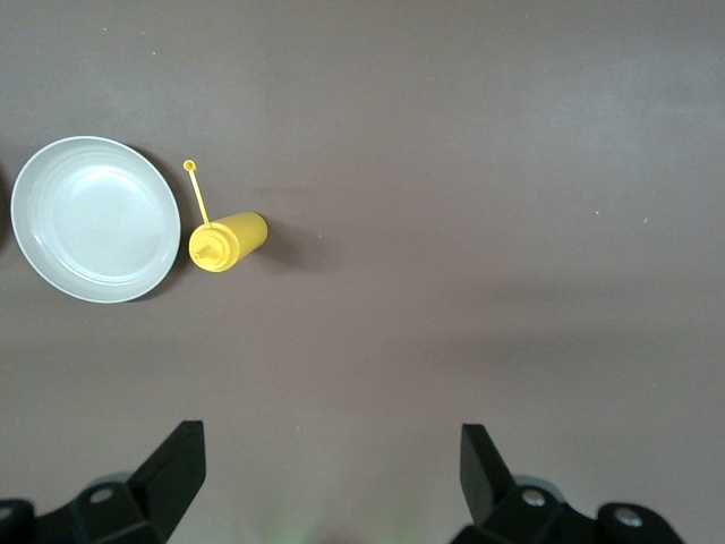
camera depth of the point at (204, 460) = 15.5 cm
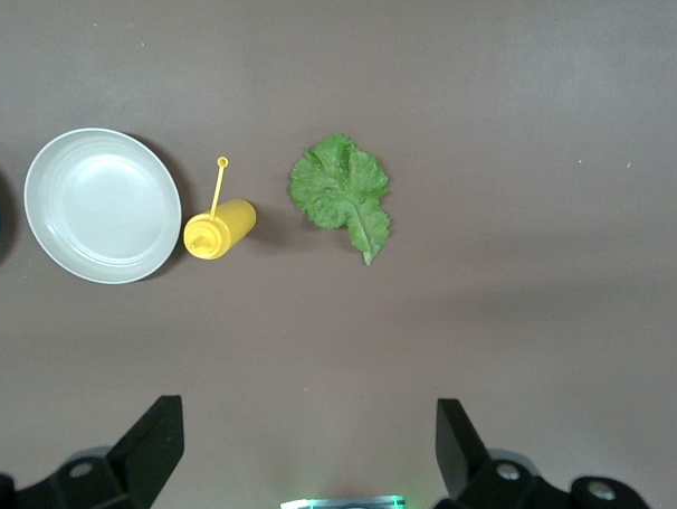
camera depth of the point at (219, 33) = 52.0 cm
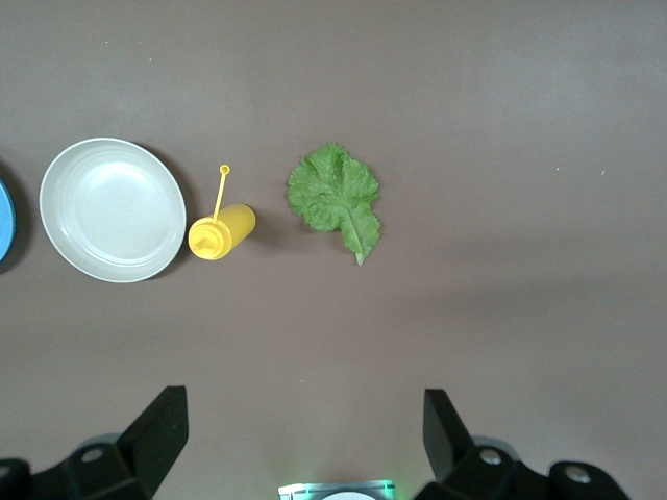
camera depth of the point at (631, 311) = 61.2 cm
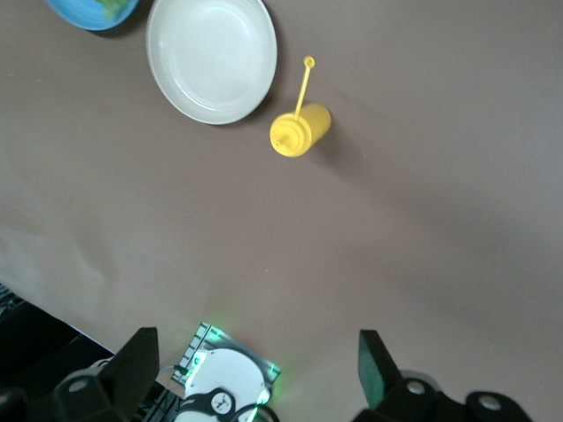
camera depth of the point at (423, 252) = 53.0 cm
